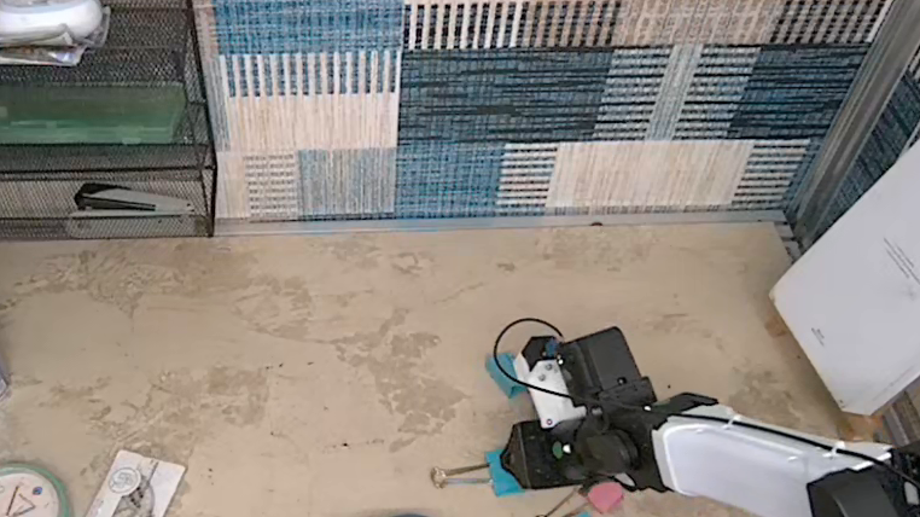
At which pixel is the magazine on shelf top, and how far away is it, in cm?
(58, 30), 80.8 cm
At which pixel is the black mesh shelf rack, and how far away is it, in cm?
(69, 104), 108.6 cm
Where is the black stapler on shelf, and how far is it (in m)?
(92, 195), 1.128 m
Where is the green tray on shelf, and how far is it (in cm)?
(58, 116), 98.5 cm
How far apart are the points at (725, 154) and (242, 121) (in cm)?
63.0
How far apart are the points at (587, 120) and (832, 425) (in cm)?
45.8
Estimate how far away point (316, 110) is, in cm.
113.3
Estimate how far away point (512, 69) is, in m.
1.096
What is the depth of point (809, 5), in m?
1.029
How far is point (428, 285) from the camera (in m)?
1.165
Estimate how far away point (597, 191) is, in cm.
124.6
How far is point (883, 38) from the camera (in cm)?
105.3
